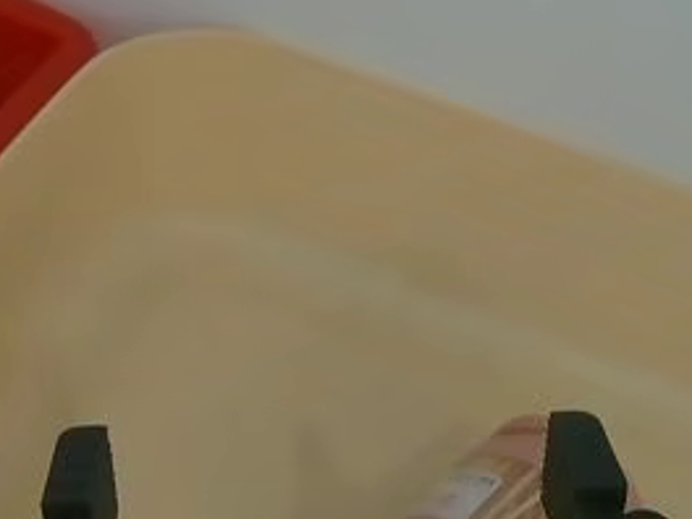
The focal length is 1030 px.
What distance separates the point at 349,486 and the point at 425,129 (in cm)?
10.7

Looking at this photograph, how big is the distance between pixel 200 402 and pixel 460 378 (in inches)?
3.35

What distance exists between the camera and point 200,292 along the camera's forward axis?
1.060 feet

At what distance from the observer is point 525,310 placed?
1.128ft

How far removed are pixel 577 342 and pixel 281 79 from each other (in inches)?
5.16

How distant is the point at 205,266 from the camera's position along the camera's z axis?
1.084ft

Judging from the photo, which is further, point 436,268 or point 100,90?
point 436,268

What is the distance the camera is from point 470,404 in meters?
0.326

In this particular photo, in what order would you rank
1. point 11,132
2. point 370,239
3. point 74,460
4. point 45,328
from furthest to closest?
1. point 370,239
2. point 45,328
3. point 11,132
4. point 74,460

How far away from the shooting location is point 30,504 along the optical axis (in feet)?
0.865

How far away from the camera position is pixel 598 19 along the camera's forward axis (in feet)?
0.944

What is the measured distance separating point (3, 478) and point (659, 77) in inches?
8.28

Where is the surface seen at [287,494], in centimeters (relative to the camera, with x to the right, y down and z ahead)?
(-1.7, 6.5, 28.9)

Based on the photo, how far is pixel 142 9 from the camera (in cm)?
31.6

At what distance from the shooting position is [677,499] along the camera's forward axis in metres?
0.323

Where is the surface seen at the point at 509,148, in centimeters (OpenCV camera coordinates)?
(4.8, -3.3, 31.0)

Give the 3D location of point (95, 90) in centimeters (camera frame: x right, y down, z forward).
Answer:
(-6.9, -4.7, 27.9)

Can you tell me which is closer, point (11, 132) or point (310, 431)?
point (11, 132)

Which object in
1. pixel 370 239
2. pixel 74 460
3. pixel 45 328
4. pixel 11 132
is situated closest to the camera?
pixel 74 460

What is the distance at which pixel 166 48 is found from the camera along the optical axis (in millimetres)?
295

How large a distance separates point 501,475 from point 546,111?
12.3 cm

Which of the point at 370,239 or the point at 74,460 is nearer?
the point at 74,460

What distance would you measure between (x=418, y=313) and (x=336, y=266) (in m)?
0.031
